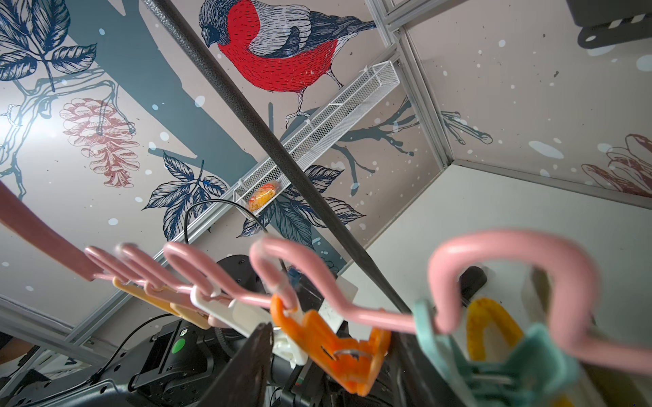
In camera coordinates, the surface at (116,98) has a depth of 45.0 cm.
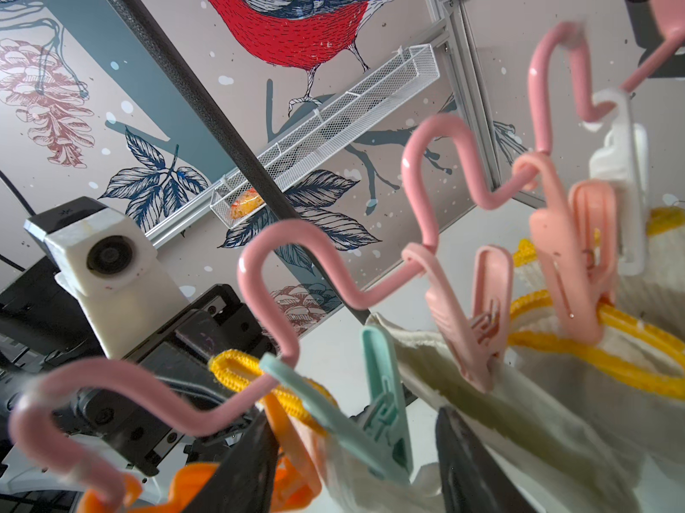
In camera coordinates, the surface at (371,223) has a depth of 71.8 cm.
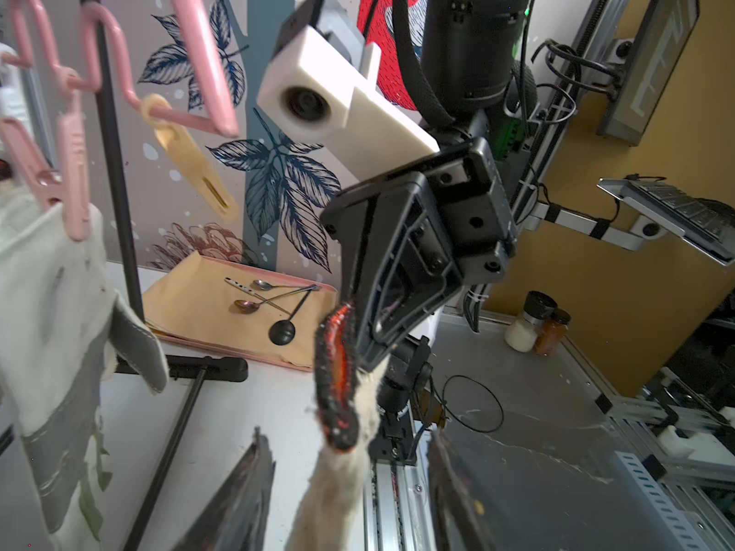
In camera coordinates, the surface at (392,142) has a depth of 15.9 cm.
